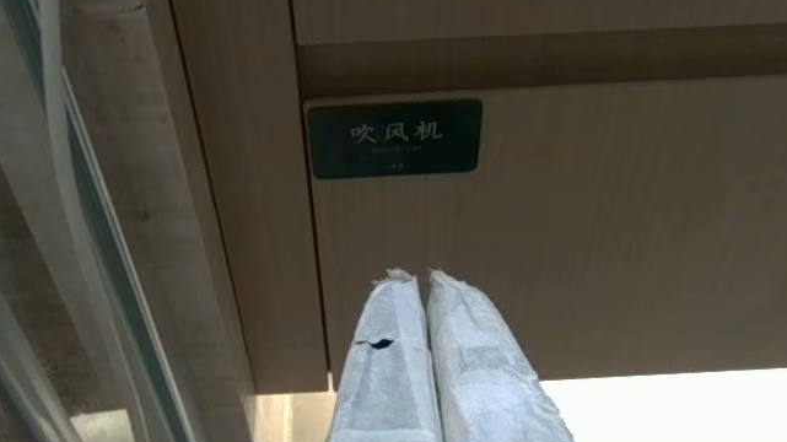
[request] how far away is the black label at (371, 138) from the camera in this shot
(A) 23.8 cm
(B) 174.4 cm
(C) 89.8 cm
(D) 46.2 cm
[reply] D
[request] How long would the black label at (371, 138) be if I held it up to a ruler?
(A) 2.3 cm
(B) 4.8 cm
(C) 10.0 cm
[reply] C
